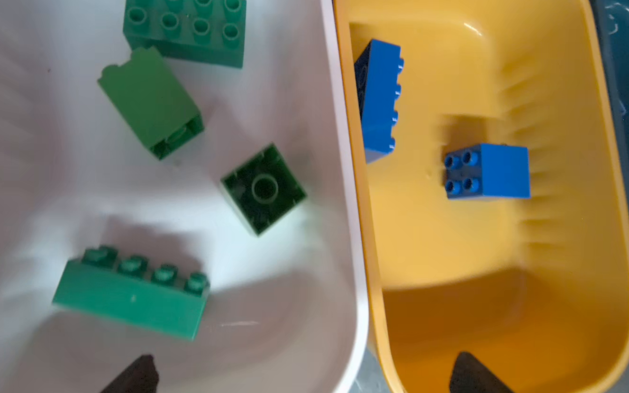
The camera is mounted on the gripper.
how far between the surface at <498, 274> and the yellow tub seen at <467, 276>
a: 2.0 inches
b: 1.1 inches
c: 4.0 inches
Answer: b
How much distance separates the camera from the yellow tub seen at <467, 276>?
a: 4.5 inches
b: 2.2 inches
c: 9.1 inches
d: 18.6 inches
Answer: c
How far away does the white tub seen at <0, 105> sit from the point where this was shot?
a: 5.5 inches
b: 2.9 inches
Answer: a
